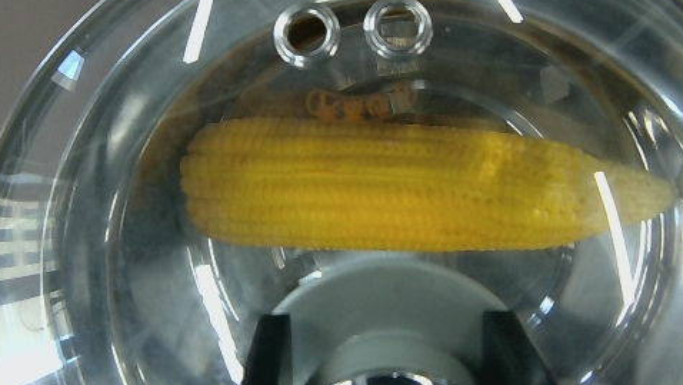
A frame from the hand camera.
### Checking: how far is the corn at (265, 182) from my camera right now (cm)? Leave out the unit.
24.7

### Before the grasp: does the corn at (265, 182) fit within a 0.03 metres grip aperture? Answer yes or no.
No

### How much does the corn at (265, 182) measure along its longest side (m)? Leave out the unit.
0.173

